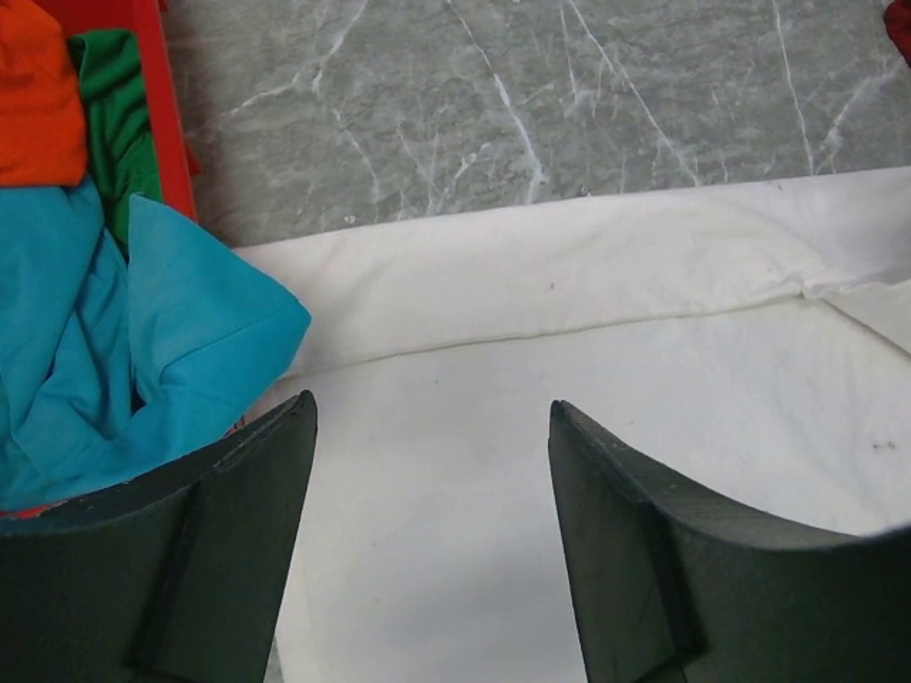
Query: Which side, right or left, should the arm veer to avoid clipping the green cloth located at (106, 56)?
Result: right
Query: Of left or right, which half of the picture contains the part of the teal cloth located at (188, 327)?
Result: left
